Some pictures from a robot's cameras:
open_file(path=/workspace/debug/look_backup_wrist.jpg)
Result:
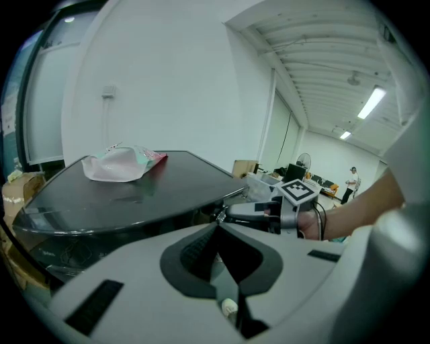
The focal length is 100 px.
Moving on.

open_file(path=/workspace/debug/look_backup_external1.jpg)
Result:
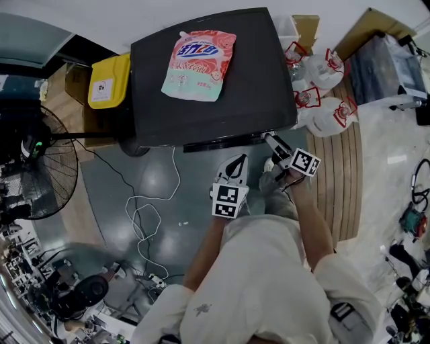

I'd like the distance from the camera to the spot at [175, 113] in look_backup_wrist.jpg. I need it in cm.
71.4 centimetres
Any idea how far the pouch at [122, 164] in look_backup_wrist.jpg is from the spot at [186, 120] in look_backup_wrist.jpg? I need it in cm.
74.9 centimetres
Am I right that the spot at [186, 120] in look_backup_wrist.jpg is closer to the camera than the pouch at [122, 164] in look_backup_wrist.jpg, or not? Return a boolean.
False
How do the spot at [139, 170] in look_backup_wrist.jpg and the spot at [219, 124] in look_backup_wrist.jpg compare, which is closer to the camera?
The spot at [139, 170] in look_backup_wrist.jpg
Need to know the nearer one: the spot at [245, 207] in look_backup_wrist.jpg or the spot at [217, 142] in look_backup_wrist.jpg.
The spot at [245, 207] in look_backup_wrist.jpg
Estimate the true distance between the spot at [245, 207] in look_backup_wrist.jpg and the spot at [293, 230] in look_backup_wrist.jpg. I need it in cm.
9.1 centimetres
